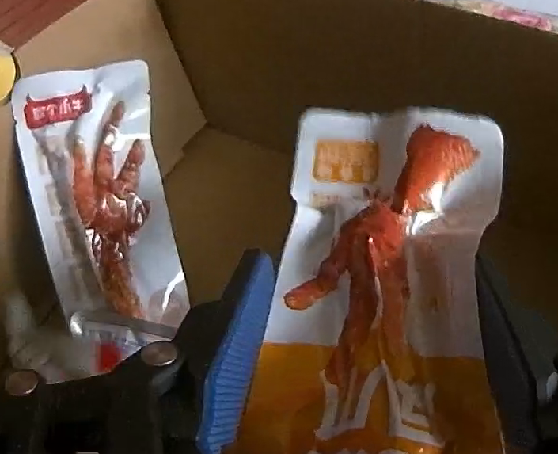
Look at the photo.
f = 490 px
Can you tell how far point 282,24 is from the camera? 9.5in.
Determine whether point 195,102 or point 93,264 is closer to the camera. Point 93,264.
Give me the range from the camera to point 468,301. 4.1in.
